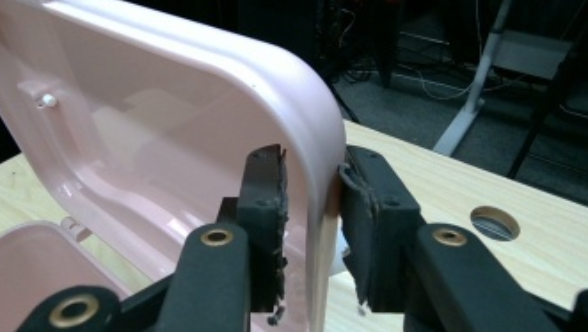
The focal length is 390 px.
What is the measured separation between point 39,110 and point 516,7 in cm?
169.2

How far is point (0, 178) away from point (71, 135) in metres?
0.34

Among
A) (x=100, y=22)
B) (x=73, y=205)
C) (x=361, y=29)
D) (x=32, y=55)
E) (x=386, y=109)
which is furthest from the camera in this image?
(x=361, y=29)

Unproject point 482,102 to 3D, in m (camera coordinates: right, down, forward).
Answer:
(0.860, -0.294, 1.788)

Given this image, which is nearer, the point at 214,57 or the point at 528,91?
the point at 214,57

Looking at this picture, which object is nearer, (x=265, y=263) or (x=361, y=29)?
(x=265, y=263)

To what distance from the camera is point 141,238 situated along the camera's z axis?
23.5 cm

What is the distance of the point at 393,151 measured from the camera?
1.714 feet

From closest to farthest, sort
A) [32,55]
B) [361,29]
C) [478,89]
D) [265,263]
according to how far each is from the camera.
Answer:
[265,263] < [32,55] < [478,89] < [361,29]

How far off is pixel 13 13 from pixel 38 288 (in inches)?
7.77

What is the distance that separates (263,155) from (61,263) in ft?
0.78

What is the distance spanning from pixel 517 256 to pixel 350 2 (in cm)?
180.3

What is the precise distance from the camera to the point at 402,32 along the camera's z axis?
2.25 metres

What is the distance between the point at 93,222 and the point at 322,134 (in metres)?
0.21

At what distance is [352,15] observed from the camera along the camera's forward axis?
1990mm

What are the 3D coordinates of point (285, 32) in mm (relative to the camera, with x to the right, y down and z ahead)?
(-39, -567, 1621)

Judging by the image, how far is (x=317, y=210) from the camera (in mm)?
93

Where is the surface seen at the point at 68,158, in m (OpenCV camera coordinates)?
(-0.138, -0.004, 0.228)

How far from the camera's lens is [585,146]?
1593 millimetres

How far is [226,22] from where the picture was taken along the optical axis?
1547 mm

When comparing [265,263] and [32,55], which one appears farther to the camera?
[32,55]

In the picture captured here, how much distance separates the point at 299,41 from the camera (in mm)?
1645

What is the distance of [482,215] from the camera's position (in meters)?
0.44
